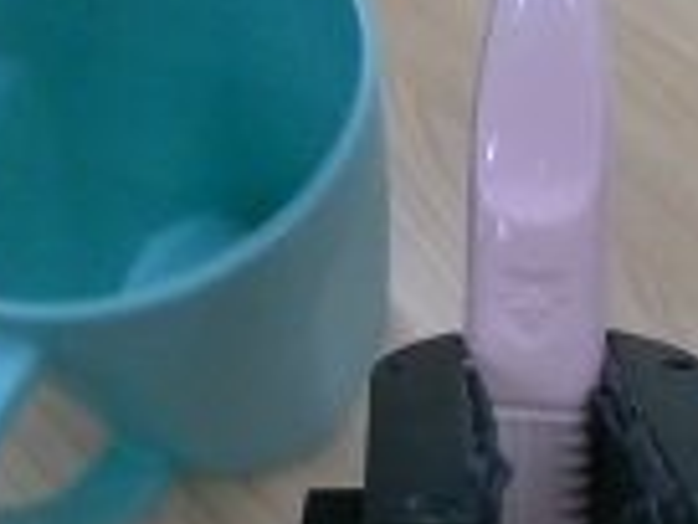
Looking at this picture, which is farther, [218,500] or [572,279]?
[218,500]

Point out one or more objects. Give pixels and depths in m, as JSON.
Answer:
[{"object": "teal cup", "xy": [141, 187], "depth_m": 0.264}, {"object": "pink toothbrush", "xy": [546, 136], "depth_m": 0.094}]

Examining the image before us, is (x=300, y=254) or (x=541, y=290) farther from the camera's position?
(x=300, y=254)

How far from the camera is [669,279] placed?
0.871 feet

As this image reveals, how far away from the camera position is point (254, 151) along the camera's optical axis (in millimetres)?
260

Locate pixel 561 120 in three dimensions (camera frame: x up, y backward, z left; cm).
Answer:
(1.2, -9.4, -1.8)

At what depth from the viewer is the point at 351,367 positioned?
0.23 meters

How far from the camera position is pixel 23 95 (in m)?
0.23

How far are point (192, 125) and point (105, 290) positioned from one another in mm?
44

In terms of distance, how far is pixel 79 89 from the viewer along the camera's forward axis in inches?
9.27

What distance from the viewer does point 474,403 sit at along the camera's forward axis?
0.301 ft

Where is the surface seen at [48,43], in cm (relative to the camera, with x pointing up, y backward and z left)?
(4.2, -22.6, 5.7)

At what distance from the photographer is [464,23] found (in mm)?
312

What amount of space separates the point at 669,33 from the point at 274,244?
17.5cm

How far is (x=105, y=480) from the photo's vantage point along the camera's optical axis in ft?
0.76

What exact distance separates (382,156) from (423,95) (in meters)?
0.11

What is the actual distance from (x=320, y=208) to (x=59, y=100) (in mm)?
85

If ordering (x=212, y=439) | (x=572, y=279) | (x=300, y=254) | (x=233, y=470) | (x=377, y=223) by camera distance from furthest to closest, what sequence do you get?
(x=233, y=470)
(x=212, y=439)
(x=377, y=223)
(x=300, y=254)
(x=572, y=279)
